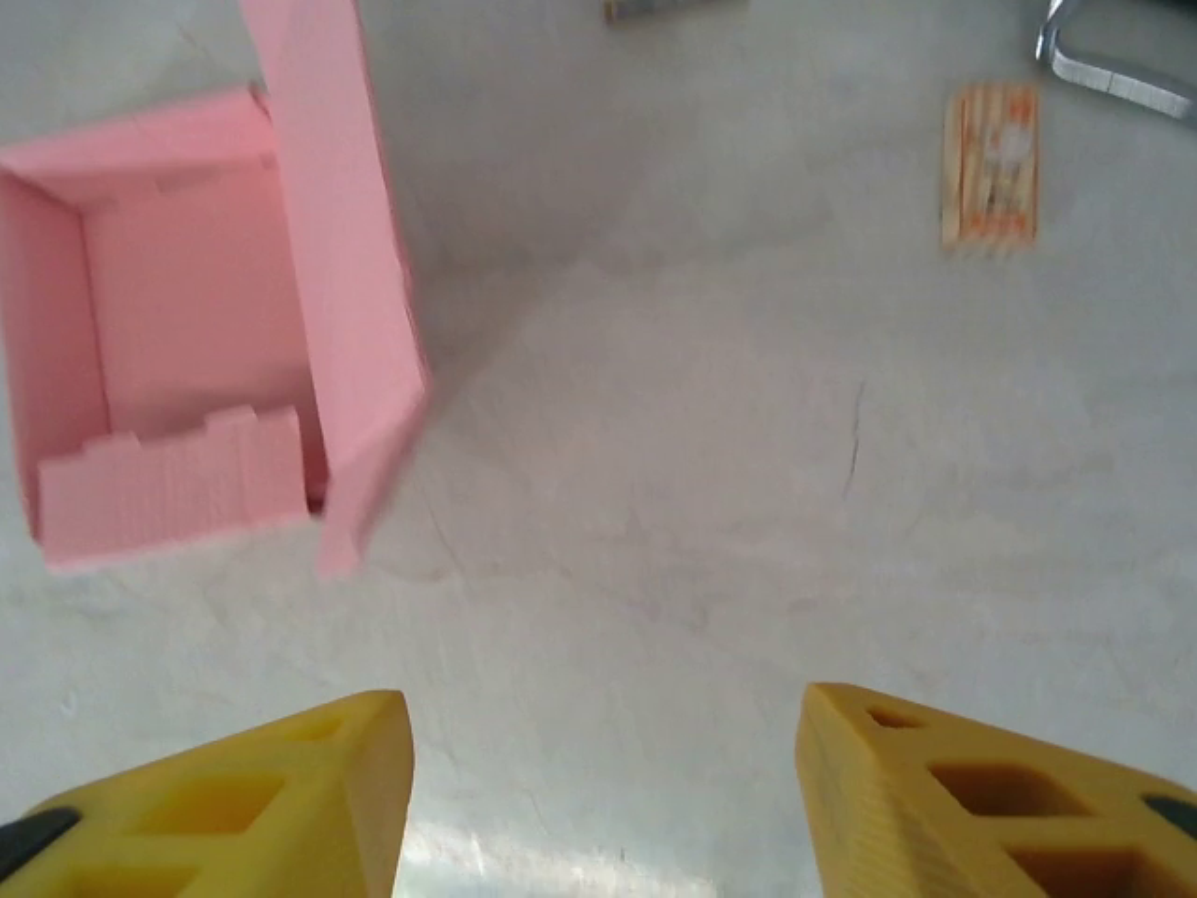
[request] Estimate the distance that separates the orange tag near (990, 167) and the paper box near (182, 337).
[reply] Roughly 12.7 in.
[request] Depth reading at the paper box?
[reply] Close to 11.9 in.
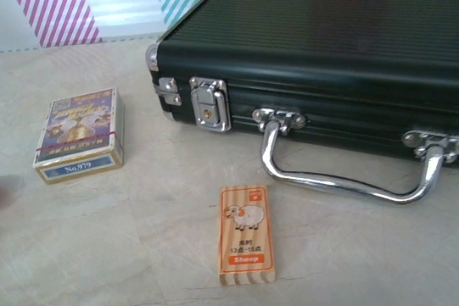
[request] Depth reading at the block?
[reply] Close to 7.1 in.
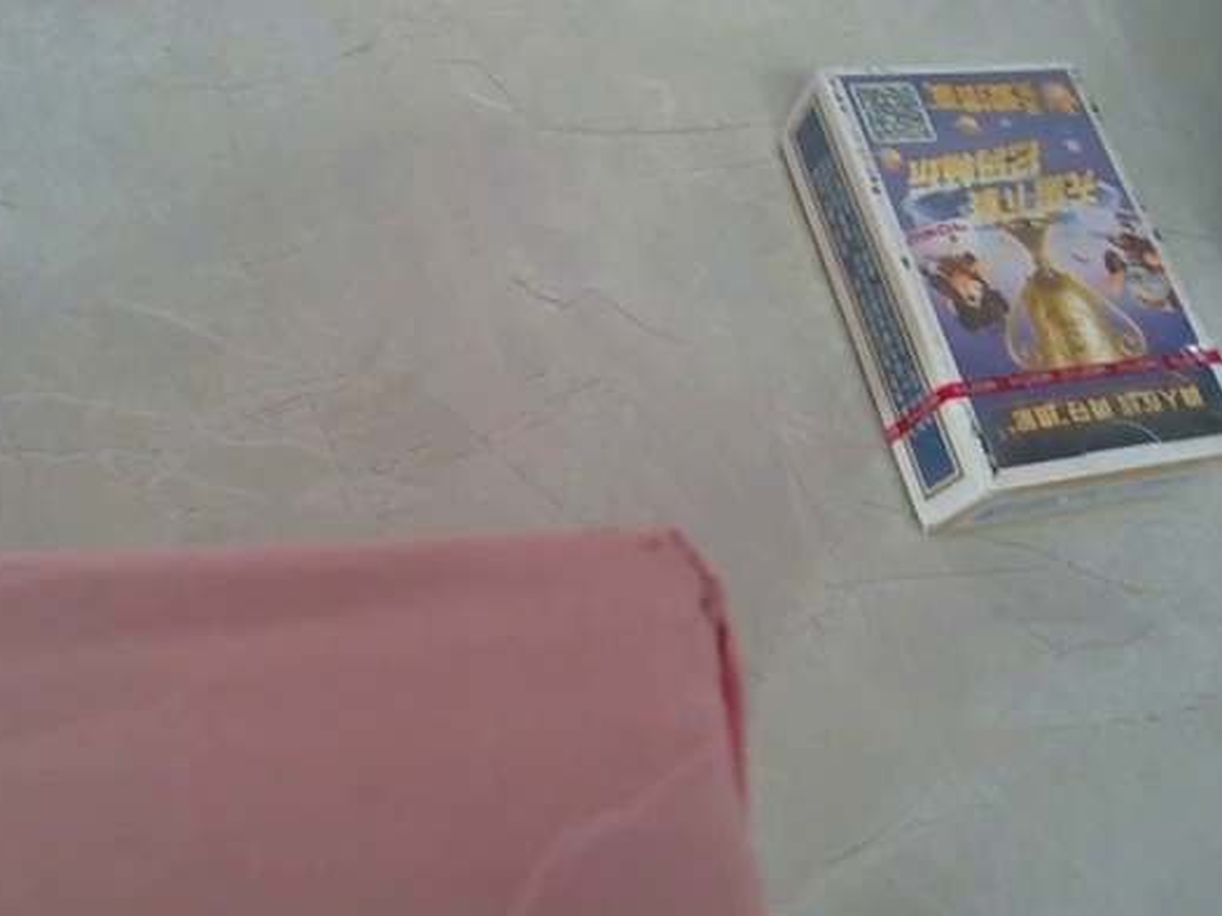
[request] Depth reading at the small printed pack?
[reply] Close to 6.4 in.
